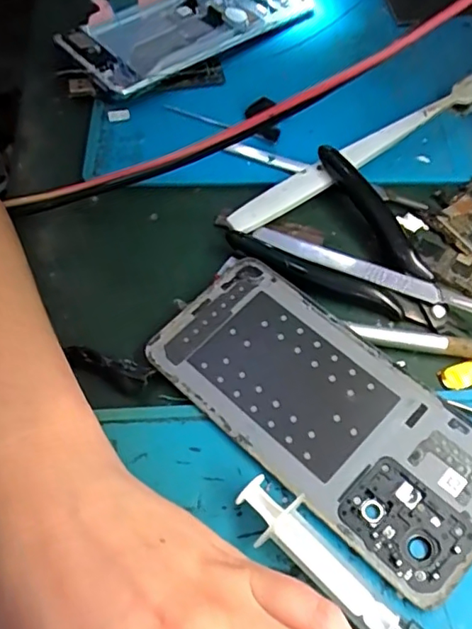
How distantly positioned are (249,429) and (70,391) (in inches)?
2.87

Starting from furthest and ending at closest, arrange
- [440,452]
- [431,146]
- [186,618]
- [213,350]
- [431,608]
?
[431,146], [213,350], [440,452], [431,608], [186,618]

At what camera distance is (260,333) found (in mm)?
247

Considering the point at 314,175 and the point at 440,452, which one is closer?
the point at 440,452

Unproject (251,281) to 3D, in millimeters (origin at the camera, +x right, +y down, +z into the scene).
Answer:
(7, -15, 258)

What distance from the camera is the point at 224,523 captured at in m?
0.210

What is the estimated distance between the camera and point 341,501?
20.8cm

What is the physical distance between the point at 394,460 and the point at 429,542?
33 mm

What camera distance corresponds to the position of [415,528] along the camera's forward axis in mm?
202

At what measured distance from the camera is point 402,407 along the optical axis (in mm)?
224

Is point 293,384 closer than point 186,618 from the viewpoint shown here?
No

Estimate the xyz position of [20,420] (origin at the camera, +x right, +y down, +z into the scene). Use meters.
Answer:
(-0.071, 0.035, 0.182)

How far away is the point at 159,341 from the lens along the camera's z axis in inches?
9.79

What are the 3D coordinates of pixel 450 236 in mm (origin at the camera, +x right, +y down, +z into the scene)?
(110, -39, 285)

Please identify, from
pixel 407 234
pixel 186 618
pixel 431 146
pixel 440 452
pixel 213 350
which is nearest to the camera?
pixel 186 618

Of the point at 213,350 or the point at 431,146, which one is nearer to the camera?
the point at 213,350

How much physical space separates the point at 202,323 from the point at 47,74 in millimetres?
195

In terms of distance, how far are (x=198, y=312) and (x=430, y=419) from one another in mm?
111

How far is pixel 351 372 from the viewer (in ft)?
0.767

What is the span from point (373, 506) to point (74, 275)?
0.584 feet

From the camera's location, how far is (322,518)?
20.5 centimetres

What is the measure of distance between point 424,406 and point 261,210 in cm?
12.8

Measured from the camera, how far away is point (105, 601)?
0.475 feet
